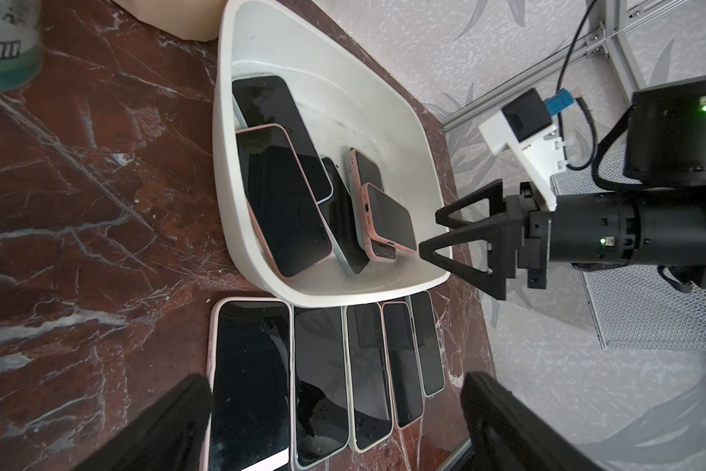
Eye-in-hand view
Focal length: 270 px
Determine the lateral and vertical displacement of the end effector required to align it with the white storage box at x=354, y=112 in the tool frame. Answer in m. 0.030 meters right and 0.061 meters up
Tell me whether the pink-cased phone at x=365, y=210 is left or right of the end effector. Right
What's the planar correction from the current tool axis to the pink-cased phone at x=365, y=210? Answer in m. 0.038 meters right and 0.039 meters down
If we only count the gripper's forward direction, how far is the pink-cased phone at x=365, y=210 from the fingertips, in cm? Approximately 25.7 centimeters
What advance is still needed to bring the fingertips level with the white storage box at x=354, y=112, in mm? Approximately 396 millimeters
